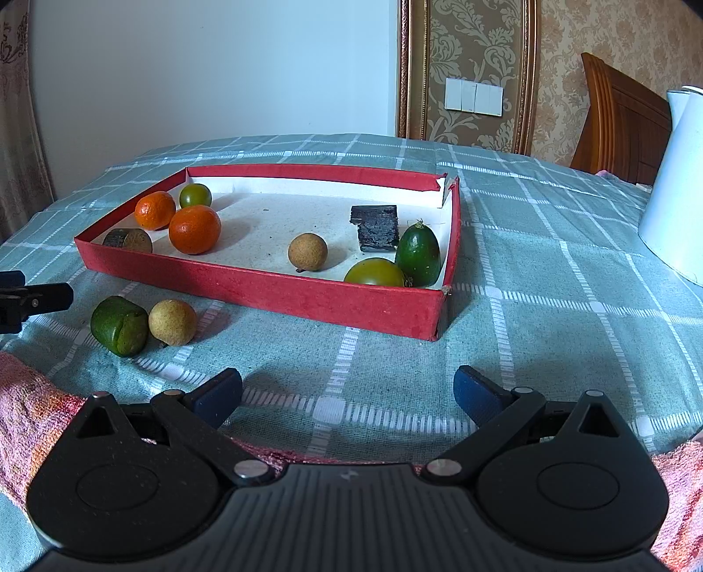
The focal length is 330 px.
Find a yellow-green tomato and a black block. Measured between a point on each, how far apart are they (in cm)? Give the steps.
Yellow-green tomato: pixel (375, 273), depth ≈ 17.8 cm
Black block: pixel (376, 228), depth ≈ 22.9 cm
Difference in the image plane ≈ 3.5 cm
Depth difference = 22.9 − 17.8 = 5.1 cm
Straight-line distance = √(difference in the image plane² + depth difference²) = √(3.5² + 5.1²) = 6.2 cm
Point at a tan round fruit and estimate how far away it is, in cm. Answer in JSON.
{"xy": [172, 322], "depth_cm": 16.1}
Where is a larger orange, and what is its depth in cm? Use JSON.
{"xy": [194, 230], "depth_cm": 23.4}
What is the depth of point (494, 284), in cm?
22.1
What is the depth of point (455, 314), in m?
0.196
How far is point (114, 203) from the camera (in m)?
0.380
